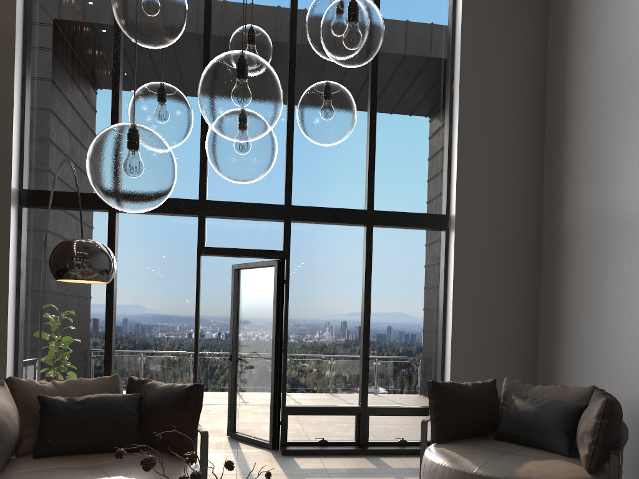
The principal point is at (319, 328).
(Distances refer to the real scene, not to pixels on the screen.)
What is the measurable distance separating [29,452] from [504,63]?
5.64 metres

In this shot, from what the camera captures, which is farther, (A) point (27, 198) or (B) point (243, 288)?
(B) point (243, 288)

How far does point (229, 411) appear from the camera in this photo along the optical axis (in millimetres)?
6208

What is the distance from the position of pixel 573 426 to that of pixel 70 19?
19.2 ft

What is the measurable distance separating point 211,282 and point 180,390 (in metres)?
19.4

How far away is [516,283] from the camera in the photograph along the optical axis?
573cm

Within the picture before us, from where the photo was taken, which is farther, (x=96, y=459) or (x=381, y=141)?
(x=381, y=141)

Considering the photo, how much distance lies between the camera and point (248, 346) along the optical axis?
6047mm

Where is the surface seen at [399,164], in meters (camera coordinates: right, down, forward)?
(0.85, -1.74, 5.82)

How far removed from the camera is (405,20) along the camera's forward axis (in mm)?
5810

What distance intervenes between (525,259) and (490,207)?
2.16 feet

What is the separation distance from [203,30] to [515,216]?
12.2 ft

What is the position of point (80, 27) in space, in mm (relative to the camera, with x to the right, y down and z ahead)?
(-2342, -2958, 5360)

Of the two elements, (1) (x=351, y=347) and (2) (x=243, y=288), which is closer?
(1) (x=351, y=347)

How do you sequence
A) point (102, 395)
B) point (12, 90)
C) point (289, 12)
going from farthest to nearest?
point (289, 12) → point (12, 90) → point (102, 395)

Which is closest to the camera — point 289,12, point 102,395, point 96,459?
point 96,459

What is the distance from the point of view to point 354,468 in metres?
5.03

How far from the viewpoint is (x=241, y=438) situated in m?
6.02

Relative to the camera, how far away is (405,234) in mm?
5835

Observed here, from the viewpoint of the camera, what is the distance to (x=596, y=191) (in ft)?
16.0

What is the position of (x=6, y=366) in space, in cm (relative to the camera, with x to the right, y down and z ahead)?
(-289, 35, 504)

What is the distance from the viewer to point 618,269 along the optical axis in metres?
4.55

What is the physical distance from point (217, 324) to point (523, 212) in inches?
715
